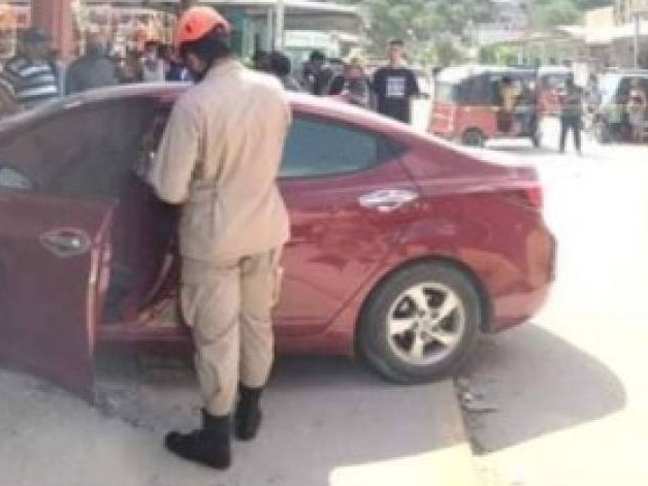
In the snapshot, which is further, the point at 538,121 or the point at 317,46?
the point at 317,46

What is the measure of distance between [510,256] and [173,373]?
1821 mm

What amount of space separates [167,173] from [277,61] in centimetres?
556

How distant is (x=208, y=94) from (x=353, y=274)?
1.59 m

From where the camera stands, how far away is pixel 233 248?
4722 millimetres

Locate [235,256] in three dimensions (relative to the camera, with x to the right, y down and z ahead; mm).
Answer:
(-348, 52, 4743)

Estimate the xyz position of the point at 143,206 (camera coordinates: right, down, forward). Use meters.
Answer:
(-0.76, -0.15, 5.10)

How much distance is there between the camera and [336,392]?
6033mm

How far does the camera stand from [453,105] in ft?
80.9

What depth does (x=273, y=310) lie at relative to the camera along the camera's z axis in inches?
231

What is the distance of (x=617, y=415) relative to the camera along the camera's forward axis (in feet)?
19.4

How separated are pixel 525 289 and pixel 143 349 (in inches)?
78.3

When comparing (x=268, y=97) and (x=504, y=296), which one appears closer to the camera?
(x=268, y=97)

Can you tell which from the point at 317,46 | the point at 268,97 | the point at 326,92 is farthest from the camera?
the point at 317,46

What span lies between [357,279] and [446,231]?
20.4 inches

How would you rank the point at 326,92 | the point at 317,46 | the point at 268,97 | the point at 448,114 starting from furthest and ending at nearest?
the point at 317,46
the point at 448,114
the point at 326,92
the point at 268,97

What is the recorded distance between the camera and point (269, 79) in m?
4.85

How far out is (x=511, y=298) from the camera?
6.25 meters

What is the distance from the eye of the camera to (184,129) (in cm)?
458

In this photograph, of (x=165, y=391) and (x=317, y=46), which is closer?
(x=165, y=391)

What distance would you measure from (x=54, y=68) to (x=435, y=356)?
7103mm

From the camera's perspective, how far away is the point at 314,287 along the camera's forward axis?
19.3ft

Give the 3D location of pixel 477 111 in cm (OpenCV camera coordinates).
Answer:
(316, -270, 2465)
